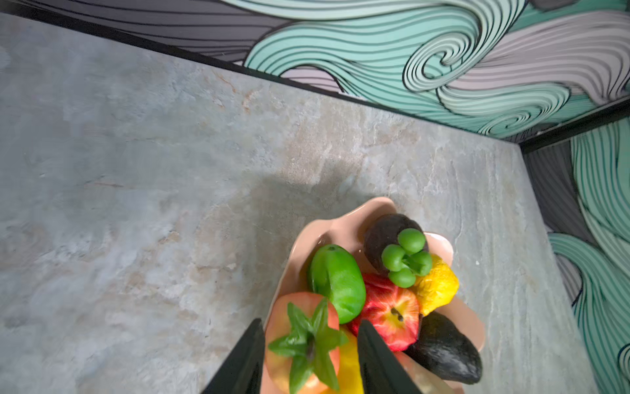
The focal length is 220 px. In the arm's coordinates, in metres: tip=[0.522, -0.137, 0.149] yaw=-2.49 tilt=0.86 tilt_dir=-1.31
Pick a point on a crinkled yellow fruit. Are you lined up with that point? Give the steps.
Crinkled yellow fruit: pixel (434, 288)
Going straight down, the gripper lands at: (267, 311)
Offset right in the picture ≈ 0.165 m
Offset up in the picture ≈ 0.011 m
Picture right, in the arm's axes = (cos(yaw), sin(yaw)) = (cos(-2.49), sin(-2.49)) = (-0.795, -0.606)
Picture up, in the arm's axes = (-sin(yaw), cos(yaw)) = (0.606, -0.795)
Move = offset right × picture right + offset up × picture up = 0.165 × (-0.795, -0.606) + 0.011 × (0.606, -0.795) = (-0.125, -0.109) m
New position = tip + move = (0.522, -0.137) + (-0.125, -0.109) = (0.397, -0.246) m
Length of the move = √((-0.125)² + (-0.109)²) = 0.166 m
Lined up (within 0.02 m)? 0.166 ≥ 0.02, so no
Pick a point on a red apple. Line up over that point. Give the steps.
Red apple: pixel (390, 308)
Going straight down, the gripper lands at: (267, 311)
Offset right in the picture ≈ 0.112 m
Offset up in the picture ≈ -0.005 m
Picture right, in the arm's axes = (cos(yaw), sin(yaw)) = (cos(-2.49), sin(-2.49)) = (-0.795, -0.606)
Picture up, in the arm's axes = (-sin(yaw), cos(yaw)) = (0.606, -0.795)
Move = offset right × picture right + offset up × picture up = 0.112 × (-0.795, -0.606) + (-0.005) × (0.606, -0.795) = (-0.092, -0.064) m
New position = tip + move = (0.522, -0.137) + (-0.092, -0.064) = (0.430, -0.201) m
Length of the move = √((-0.092)² + (-0.064)²) = 0.112 m
Already lined up (within 0.02 m)? 0.112 ≥ 0.02, so no
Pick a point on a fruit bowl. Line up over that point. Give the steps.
Fruit bowl: pixel (342, 230)
Going straight down, the gripper lands at: (267, 311)
Offset right in the picture ≈ 0.081 m
Offset up in the picture ≈ 0.064 m
Picture right, in the arm's axes = (cos(yaw), sin(yaw)) = (cos(-2.49), sin(-2.49)) = (-0.795, -0.606)
Picture up, in the arm's axes = (-sin(yaw), cos(yaw)) = (0.606, -0.795)
Move = offset right × picture right + offset up × picture up = 0.081 × (-0.795, -0.606) + 0.064 × (0.606, -0.795) = (-0.026, -0.100) m
New position = tip + move = (0.522, -0.137) + (-0.026, -0.100) = (0.496, -0.237) m
Length of the move = √((-0.026)² + (-0.100)²) = 0.103 m
Already lined up (within 0.02 m)? 0.103 ≥ 0.02, so no
